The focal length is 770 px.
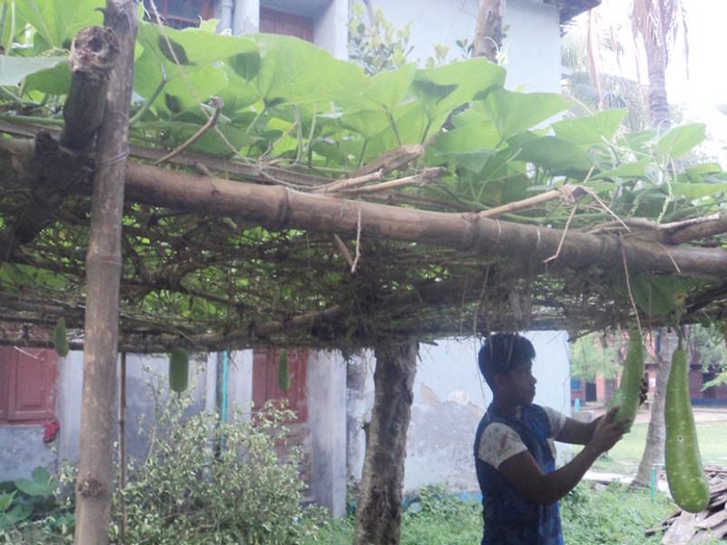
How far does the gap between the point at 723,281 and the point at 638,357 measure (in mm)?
375

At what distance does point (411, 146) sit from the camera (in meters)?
1.54

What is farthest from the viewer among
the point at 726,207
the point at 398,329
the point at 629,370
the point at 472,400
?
the point at 472,400

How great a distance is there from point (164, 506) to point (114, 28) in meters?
4.64

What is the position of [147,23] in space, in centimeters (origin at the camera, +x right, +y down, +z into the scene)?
(-37, -43, 131)

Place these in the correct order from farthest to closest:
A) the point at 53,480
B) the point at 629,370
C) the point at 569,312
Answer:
1. the point at 53,480
2. the point at 569,312
3. the point at 629,370

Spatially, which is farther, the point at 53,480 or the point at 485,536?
the point at 53,480

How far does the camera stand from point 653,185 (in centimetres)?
198

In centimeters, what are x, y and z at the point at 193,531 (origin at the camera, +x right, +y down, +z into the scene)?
(-113, 172, 507)

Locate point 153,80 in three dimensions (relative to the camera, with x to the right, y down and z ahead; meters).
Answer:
(-0.40, -0.36, 1.44)

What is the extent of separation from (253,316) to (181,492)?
2.24 meters

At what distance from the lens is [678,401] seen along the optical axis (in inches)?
93.5

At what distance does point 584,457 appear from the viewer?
2855 millimetres

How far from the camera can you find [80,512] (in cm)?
114

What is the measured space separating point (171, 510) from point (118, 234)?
445 cm

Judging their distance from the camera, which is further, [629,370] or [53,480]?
[53,480]

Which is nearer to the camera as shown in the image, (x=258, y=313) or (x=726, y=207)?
(x=726, y=207)

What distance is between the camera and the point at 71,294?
3.22m

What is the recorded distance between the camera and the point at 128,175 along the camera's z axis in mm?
1373

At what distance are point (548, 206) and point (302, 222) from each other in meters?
0.76

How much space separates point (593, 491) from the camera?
34.0ft

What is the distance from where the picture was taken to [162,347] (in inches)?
168

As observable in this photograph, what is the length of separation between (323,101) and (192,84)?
28cm
